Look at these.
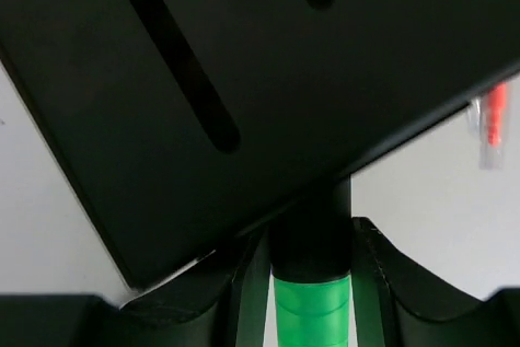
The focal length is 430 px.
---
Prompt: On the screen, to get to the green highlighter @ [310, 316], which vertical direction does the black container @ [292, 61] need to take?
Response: Down

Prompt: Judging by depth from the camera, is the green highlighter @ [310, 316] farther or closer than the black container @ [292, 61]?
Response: Farther

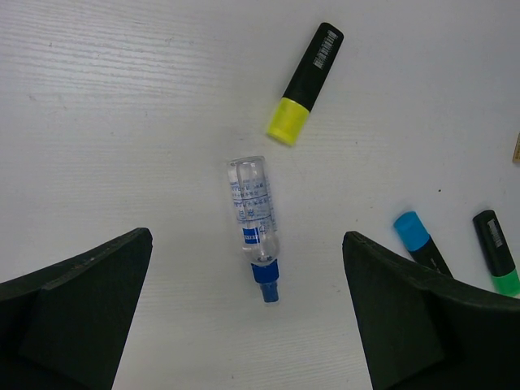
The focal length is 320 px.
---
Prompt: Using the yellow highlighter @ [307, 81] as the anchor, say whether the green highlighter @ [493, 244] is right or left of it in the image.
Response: Right

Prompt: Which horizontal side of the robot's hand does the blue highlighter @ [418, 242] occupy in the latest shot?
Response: Right

